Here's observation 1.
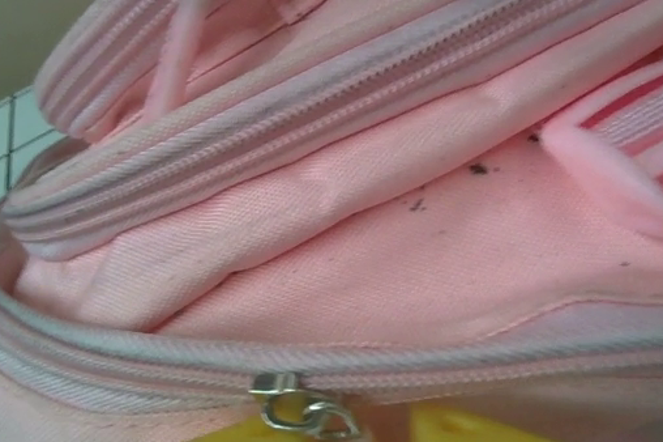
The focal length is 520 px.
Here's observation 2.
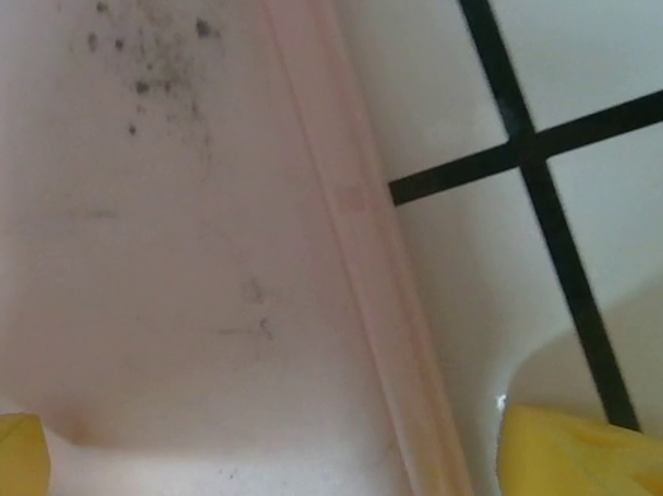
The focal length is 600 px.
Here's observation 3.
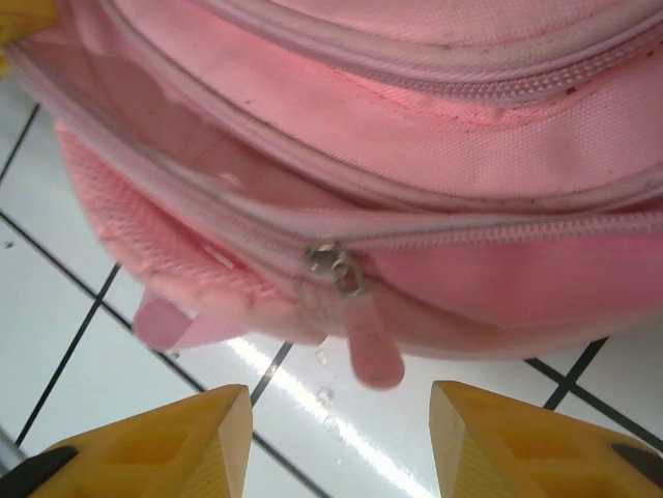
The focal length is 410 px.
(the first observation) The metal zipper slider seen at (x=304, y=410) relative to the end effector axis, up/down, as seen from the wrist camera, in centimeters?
up: 1.1

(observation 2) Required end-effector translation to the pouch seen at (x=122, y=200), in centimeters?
left: 2.2, then up: 3.5, then forward: 1.3

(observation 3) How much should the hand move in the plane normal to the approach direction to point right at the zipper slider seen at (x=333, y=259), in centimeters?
left: 0.1, then up: 2.7

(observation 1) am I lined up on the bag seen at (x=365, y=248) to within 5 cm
Yes.

